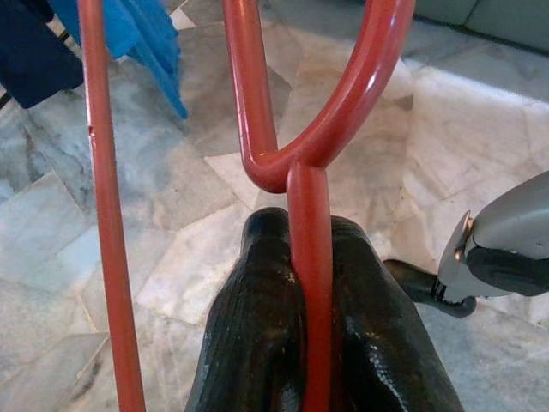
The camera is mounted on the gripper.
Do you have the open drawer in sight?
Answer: No
I need to know: is the spot at pixel (455, 68) over 200 cm from the camera?
Answer: No
Looking at this photo, what's the depth of the spot at pixel (465, 332) (cm)?
Answer: 68.5 cm
At which pixel can you see a red stem, and how far away, in cm?
Answer: (310, 197), 6.4 cm
